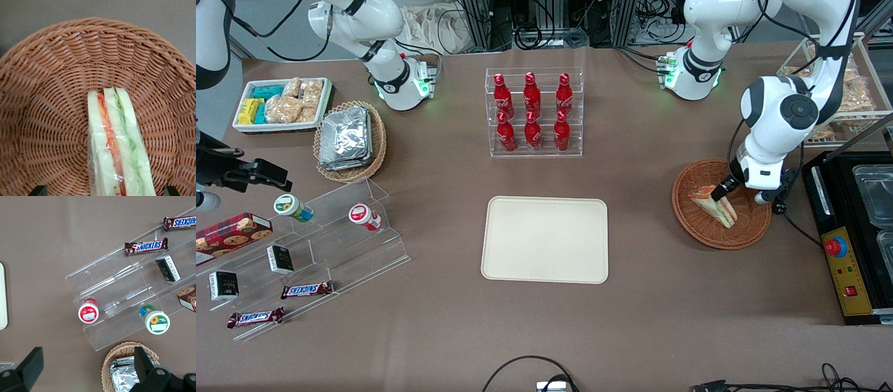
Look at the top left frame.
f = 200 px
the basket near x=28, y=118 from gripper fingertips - 6.6 inches
